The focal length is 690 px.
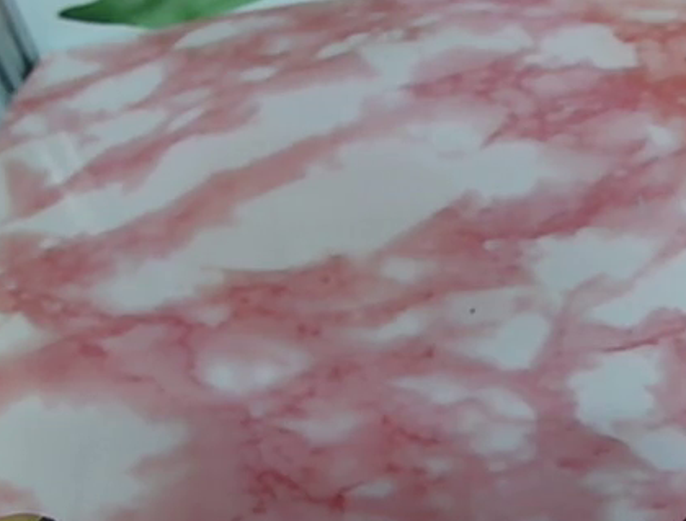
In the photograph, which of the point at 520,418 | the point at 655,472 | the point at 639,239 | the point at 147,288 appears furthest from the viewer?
the point at 147,288

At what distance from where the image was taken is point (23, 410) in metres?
0.222

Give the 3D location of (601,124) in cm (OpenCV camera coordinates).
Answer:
(10.4, -5.4, 26.2)

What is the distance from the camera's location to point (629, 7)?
0.317 metres

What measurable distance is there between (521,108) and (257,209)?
116mm

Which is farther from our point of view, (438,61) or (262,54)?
(262,54)

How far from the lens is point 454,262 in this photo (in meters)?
0.231

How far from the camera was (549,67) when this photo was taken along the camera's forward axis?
294 mm

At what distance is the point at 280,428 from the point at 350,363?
0.098ft

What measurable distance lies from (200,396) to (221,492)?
0.116ft

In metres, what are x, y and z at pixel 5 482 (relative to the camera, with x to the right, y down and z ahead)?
(-0.114, 0.075, 0.203)

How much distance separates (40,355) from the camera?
239 millimetres

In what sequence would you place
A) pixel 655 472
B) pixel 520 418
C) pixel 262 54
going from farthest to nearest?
1. pixel 262 54
2. pixel 520 418
3. pixel 655 472

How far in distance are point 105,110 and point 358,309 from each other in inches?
7.91

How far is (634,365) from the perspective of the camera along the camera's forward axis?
0.623ft

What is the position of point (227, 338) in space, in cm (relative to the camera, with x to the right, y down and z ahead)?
(-3.8, 2.6, 22.8)

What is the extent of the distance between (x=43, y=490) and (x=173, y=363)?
0.063 meters

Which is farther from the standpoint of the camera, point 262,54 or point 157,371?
point 262,54

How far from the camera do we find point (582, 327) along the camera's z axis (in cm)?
20.3

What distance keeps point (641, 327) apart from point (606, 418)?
34 millimetres

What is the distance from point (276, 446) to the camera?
198 mm

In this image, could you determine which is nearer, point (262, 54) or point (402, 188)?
point (402, 188)

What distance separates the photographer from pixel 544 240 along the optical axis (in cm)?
22.9
